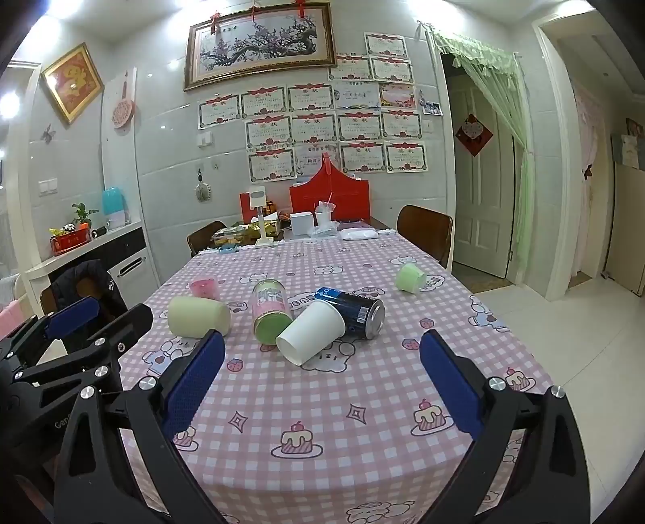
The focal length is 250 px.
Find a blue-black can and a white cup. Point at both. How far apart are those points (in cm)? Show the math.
Blue-black can: pixel (363, 315), depth: about 36.2 cm
White cup: pixel (319, 324), depth: about 35.1 cm
Gap in the image plane: about 6.7 cm
Depth gap = 36.2 - 35.1 = 1.1 cm
Total distance = sqrt(gap in the image plane^2 + depth gap^2) = sqrt(6.7^2 + 1.1^2) = 6.8 cm
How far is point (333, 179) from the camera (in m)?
1.212
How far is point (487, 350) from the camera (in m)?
0.308
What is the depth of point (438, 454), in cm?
17.9
